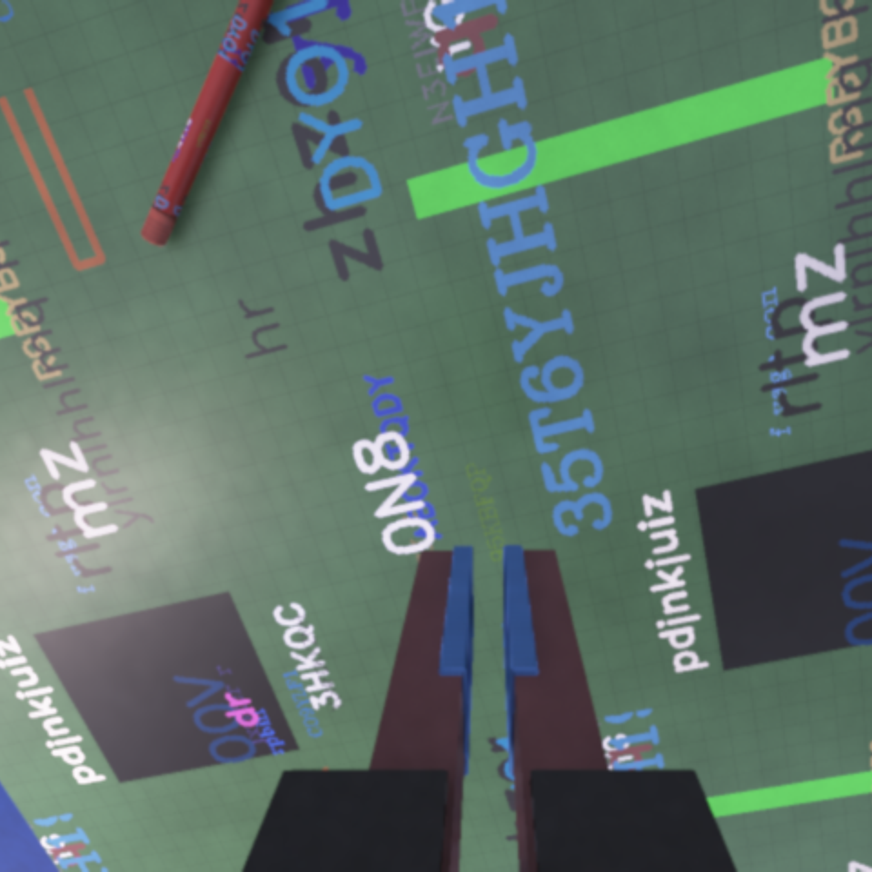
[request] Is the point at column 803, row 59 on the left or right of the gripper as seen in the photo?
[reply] Hmm, right.
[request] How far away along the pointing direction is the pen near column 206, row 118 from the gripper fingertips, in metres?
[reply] Looks like 0.085 m.
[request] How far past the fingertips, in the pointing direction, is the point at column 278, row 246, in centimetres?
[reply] Something like 9.1 cm.
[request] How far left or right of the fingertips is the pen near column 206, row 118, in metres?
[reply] Should be 0.097 m left.
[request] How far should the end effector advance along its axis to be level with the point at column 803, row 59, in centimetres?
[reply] Roughly 8.7 cm ahead of the tips.
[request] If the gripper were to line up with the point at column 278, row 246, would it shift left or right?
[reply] From what I can see, left.
